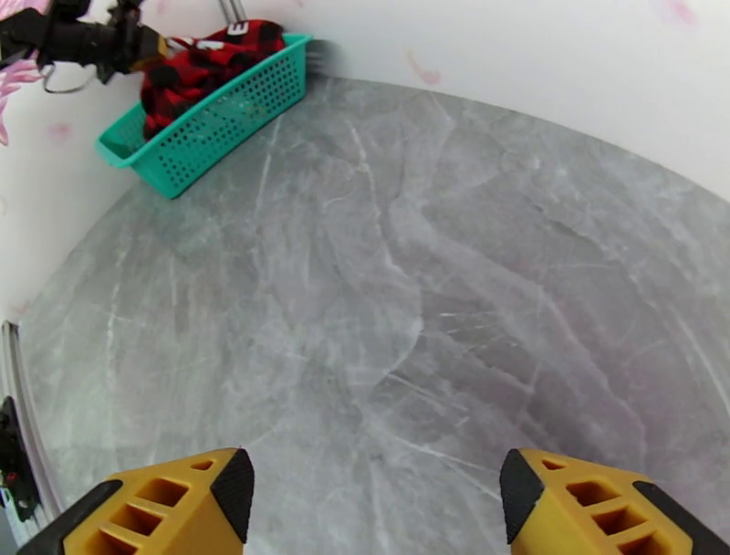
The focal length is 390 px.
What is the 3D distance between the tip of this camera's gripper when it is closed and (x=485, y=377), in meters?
0.185

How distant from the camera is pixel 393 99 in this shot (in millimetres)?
509

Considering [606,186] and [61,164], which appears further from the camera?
[61,164]

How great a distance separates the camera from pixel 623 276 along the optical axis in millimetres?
279

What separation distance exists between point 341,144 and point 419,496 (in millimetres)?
398

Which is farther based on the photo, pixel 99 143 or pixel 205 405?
pixel 99 143

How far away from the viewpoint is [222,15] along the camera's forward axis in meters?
0.563

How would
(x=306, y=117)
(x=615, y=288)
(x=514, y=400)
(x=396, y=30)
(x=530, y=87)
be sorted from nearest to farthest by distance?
1. (x=514, y=400)
2. (x=615, y=288)
3. (x=530, y=87)
4. (x=396, y=30)
5. (x=306, y=117)

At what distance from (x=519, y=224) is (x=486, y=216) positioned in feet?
0.105

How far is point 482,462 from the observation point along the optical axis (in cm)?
22.3

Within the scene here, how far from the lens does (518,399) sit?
0.243 metres

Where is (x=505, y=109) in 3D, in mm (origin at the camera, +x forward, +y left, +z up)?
(450, -172, 226)

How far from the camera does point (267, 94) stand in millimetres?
501

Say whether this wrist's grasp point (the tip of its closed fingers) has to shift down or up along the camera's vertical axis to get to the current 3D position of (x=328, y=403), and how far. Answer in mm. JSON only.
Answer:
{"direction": "down", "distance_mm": 40}

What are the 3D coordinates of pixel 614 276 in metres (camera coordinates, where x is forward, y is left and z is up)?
(0.281, -0.204, 0.004)

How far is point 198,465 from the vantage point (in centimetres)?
7.5

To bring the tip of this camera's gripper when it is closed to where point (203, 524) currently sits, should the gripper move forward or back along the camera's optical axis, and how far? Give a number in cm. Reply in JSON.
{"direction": "back", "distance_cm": 3.0}

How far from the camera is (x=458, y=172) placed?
389 millimetres

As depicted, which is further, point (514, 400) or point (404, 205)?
point (404, 205)

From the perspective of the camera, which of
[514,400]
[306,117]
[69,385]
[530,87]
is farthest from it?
[306,117]

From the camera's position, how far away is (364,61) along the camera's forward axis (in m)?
0.535

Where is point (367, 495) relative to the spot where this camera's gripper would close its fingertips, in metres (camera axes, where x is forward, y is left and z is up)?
(0.135, 0.008, -0.092)

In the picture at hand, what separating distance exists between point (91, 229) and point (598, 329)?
0.701 meters

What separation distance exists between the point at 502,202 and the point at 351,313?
0.588 feet

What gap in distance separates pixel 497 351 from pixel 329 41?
54.8 cm

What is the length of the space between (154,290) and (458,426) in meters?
0.342

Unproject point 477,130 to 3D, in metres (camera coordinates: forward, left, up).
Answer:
(0.428, -0.123, 0.180)
